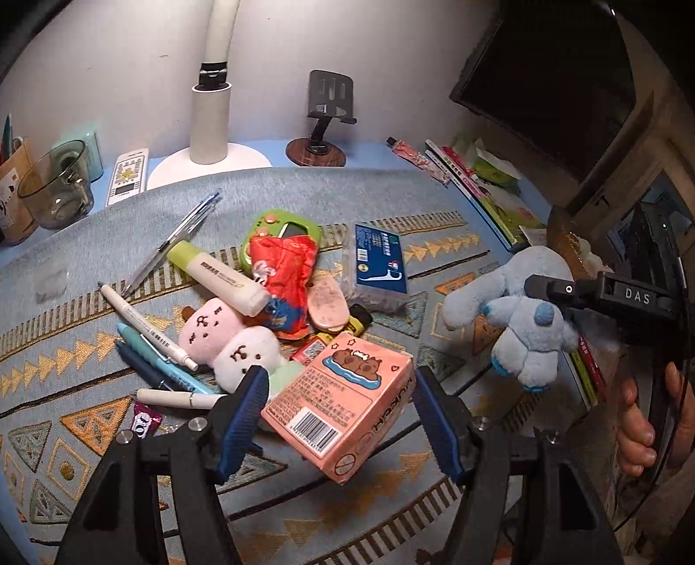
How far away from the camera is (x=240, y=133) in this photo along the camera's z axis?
334mm

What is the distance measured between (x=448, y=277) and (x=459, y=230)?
0.112 metres

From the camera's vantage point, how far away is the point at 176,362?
153 millimetres

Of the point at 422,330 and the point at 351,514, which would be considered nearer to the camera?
the point at 351,514

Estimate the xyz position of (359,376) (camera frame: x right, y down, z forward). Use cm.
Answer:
(0.5, 3.7, 10.2)

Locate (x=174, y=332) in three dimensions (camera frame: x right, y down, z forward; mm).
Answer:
(-137, 38, 179)

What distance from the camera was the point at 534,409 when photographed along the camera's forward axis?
0.245 meters

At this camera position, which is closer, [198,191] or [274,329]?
[274,329]

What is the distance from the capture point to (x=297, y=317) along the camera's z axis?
205mm

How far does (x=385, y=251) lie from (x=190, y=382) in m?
0.202

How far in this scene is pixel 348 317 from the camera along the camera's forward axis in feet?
0.722

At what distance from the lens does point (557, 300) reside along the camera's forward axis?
0.152m

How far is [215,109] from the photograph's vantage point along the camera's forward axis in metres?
0.223

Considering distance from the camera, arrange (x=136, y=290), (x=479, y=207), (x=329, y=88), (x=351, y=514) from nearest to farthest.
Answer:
(x=351, y=514)
(x=136, y=290)
(x=329, y=88)
(x=479, y=207)

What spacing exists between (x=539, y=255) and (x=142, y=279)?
33.0 cm

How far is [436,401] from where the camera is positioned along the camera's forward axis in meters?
0.086

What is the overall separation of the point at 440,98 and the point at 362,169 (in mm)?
252

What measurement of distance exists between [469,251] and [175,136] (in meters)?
0.454

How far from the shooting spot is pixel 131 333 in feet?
0.510

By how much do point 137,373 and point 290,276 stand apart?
14.6cm

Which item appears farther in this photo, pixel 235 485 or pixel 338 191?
pixel 338 191

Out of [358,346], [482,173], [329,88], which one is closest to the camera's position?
[358,346]

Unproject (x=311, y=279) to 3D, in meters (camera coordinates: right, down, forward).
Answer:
(-0.032, -0.003, 0.239)
